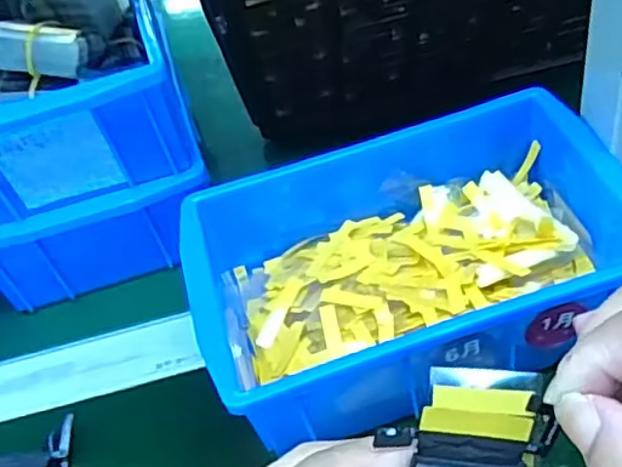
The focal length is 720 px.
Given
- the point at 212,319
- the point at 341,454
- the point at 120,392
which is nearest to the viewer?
the point at 341,454

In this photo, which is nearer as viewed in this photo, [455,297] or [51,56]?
[455,297]

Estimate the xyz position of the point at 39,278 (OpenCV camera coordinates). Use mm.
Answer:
(-145, 27, 417)

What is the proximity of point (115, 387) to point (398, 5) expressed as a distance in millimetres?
243

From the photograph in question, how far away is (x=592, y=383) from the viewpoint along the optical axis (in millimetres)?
168

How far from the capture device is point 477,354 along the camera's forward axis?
0.988 ft

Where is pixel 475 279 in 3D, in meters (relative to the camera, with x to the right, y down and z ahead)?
(0.080, 0.022, 0.339)

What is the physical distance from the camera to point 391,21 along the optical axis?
1.333 feet

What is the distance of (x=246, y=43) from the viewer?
407mm

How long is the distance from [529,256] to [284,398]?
14.2 centimetres

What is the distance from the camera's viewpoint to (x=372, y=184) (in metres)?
0.387

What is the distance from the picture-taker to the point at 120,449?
0.356m

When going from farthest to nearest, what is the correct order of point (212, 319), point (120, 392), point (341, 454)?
point (120, 392)
point (212, 319)
point (341, 454)

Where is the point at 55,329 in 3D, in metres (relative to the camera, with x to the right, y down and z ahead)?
(-0.150, 0.059, 0.451)

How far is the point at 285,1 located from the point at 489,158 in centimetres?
13.1

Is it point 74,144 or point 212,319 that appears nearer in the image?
point 212,319

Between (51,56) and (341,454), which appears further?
(51,56)

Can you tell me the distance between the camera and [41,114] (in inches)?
14.26

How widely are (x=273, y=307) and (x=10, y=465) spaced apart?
13.8 centimetres

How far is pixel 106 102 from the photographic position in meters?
0.363

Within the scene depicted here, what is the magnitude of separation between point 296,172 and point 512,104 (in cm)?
11.8

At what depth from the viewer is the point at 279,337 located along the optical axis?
0.350 meters

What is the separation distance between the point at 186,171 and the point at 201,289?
9.1 cm
